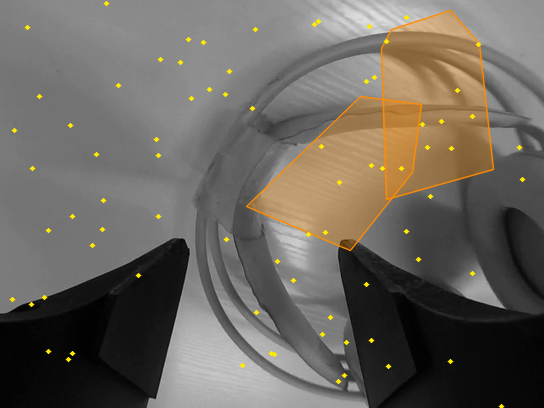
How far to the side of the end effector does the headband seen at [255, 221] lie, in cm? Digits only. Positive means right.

-0.2

